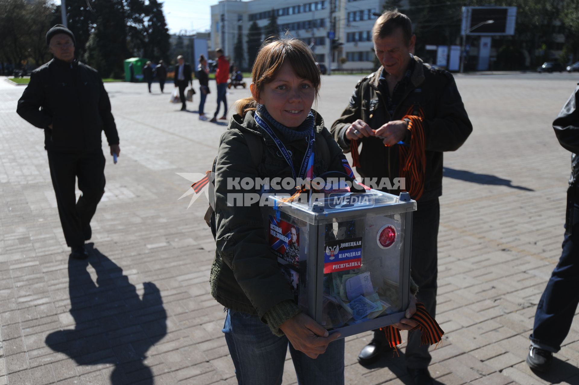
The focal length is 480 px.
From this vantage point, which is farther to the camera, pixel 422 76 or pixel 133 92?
pixel 133 92

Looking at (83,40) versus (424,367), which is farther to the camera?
(83,40)

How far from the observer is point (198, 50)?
52.8 m

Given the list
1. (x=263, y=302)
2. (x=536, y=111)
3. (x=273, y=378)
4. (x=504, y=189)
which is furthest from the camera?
(x=536, y=111)

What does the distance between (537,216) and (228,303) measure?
18.1 feet

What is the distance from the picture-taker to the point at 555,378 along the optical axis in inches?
118

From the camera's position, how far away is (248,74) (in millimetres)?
67562

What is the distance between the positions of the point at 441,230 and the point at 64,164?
4.15m

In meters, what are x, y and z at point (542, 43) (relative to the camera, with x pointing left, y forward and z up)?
(-39.86, 75.50, 23.50)

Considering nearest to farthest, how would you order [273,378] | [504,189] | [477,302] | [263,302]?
[263,302], [273,378], [477,302], [504,189]

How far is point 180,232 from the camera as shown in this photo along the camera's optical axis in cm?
557

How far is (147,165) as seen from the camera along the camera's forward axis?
9.07 m

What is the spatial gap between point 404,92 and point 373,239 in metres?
1.59

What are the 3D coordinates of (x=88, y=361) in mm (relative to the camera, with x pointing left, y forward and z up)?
(1307, 3119, -1102)

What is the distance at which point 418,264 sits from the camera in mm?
2980

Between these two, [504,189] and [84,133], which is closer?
[84,133]

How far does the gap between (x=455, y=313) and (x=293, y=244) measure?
8.91 feet

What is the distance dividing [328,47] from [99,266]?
71448 mm

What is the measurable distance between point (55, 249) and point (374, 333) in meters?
3.51

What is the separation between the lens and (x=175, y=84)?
58.7 ft

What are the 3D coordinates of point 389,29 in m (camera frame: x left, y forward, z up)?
(-0.59, 2.85, 0.97)

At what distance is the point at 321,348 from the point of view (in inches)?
58.9

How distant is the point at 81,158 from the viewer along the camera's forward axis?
15.5 feet
